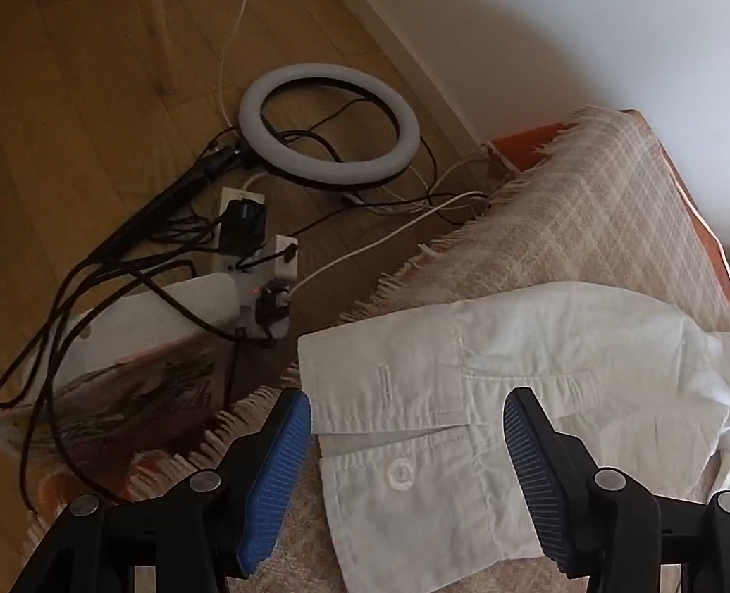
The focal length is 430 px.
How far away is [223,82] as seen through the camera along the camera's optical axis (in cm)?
52.5

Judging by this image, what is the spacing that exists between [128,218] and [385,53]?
1.809ft

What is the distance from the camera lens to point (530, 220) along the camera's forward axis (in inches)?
8.43

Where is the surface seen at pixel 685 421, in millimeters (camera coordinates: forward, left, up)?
(212, -201, -82)

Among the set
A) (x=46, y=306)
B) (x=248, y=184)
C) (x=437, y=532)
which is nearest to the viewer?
(x=437, y=532)

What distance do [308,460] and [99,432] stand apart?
0.697ft

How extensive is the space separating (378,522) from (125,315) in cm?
15.8

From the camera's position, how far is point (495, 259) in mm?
191

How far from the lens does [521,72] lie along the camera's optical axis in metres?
0.588

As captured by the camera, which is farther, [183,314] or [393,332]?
[183,314]

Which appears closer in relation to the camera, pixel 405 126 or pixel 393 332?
pixel 393 332

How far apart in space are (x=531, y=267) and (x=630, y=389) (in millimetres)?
93

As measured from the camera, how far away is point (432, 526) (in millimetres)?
126

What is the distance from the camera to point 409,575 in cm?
11.8

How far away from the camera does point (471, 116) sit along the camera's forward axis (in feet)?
2.277

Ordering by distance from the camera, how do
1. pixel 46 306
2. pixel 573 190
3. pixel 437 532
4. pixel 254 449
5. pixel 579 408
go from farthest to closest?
pixel 46 306, pixel 573 190, pixel 579 408, pixel 437 532, pixel 254 449

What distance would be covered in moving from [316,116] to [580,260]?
1.533 ft

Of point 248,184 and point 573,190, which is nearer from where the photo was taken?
point 573,190

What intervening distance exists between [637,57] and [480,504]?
61.5 centimetres

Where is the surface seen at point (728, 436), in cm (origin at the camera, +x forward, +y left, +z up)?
(25.2, -29.7, -12.1)

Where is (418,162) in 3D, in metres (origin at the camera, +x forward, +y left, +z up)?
(0.664, -0.083, 0.214)

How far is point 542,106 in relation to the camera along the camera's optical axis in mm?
597

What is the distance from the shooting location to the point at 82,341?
18.2cm
